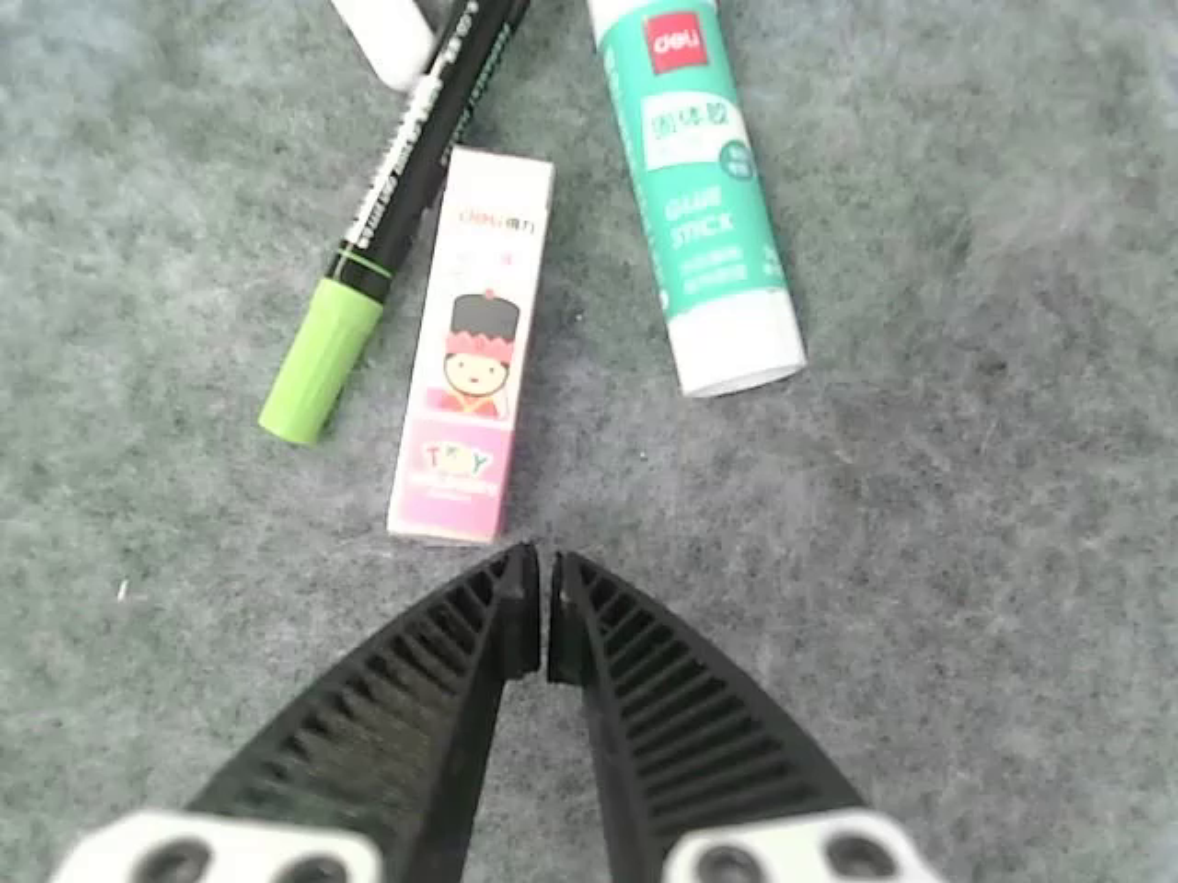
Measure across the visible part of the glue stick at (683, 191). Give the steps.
Actual size ≈ 1.9 cm
Edge pixels: (638, 202), (758, 173)
Size in pixels = sqrt((758 - 638)^2 + (202 - 173)^2) = 123 px
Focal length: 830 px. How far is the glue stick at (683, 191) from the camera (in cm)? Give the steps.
Distance = focal length * actual size / size in pixels = 830 * 1.9 / 123 = 12.8 cm
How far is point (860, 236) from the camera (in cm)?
14.3
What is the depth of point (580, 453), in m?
0.136
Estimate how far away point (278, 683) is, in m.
0.130
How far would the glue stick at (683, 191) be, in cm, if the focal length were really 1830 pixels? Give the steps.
Distance = focal length * actual size / size in pixels = 1830 * 1.9 / 123 = 28.3 cm
